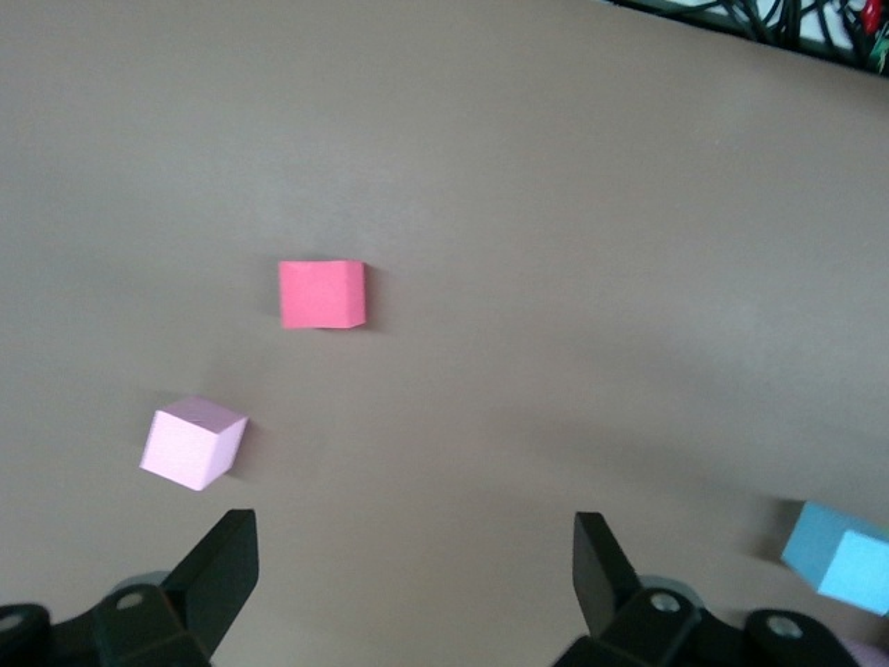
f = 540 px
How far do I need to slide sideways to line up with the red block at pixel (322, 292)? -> 0.099m left.
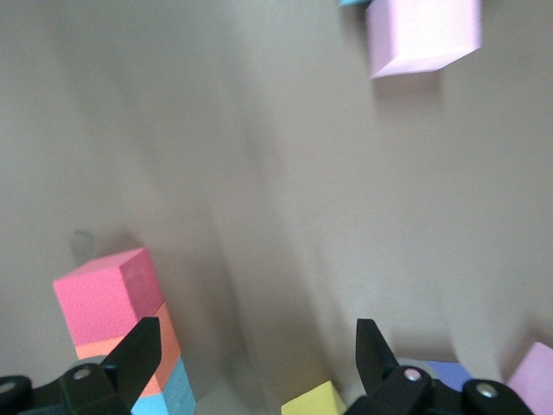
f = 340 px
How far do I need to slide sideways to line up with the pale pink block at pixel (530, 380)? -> 0.268m right.
